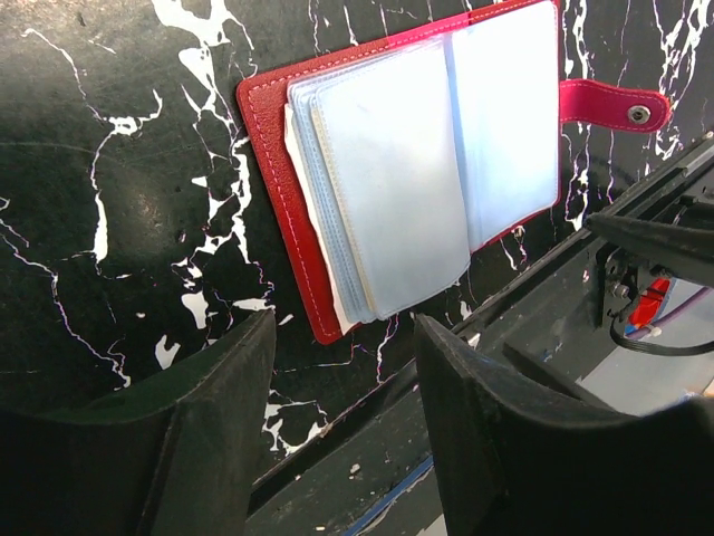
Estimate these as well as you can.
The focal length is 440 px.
Query: distance from camera to pixel column 430, row 102 (millimeters)? Leave out the unit.
Result: 161
Query: What distance is there between pixel column 345, row 343 and pixel column 277, row 488 (millimeters)? Leave out the unit.
Result: 77
Query: Less than 100 millimeters from the camera: is that where pixel column 542, row 297 is?
Result: No.
Query: How far is pixel column 345, row 343 from me, looking through this camera (millimeters)? Leave out the unit.
Result: 192
Query: When you look at this photo, can you tell me which of the two, pixel column 250, row 51 or pixel column 482, row 70, is positioned farther away from the camera that took it?
Result: pixel column 482, row 70
